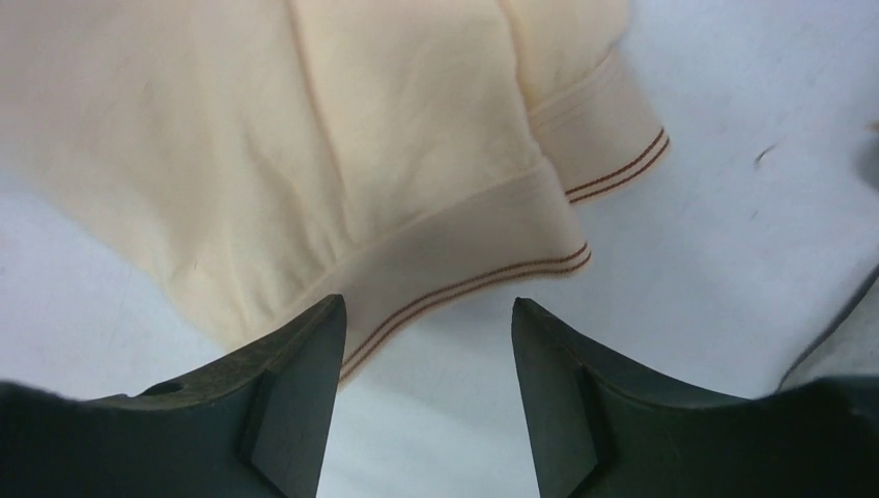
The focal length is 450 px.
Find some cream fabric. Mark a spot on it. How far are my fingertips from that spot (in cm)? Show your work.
Where the fingertips would meet: pixel (426, 303), depth ≈ 14.9 cm
Cream fabric: pixel (306, 149), depth ≈ 13.8 cm
Ahead = object depth - fingertip depth = 13.8 - 14.9 = -1.1 cm
Right of the fingertips ≈ -3.7 cm
Down from the fingertips ≈ -4.8 cm
Straight-line distance = √(ahead² + right² + down²) = √((-1.1)² + (-3.7)² + (-4.8)²) = 6.2 cm
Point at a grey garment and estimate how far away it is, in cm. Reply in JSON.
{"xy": [844, 353], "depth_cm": 15.7}
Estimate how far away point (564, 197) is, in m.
0.136
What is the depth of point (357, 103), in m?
0.131
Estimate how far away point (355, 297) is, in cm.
15.6
